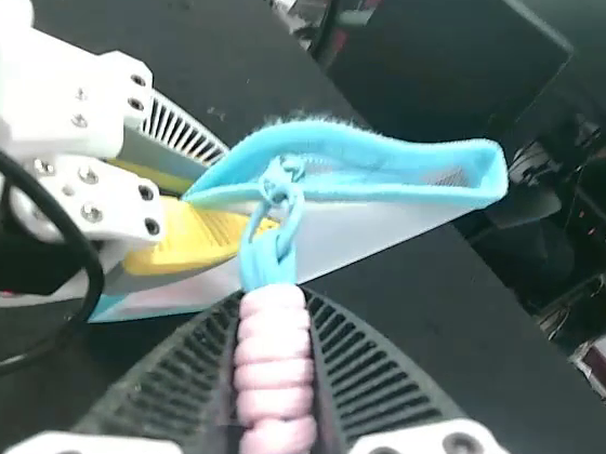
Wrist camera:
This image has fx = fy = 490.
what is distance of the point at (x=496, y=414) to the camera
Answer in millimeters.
389 millimeters
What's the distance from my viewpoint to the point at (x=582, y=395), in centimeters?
44.9 centimeters
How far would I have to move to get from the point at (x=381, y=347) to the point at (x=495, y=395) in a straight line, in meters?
0.348 meters
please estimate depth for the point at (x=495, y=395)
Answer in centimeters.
40.1 centimeters
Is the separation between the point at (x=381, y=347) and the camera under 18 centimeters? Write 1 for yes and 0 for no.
1
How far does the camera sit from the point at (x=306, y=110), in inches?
20.0 inches
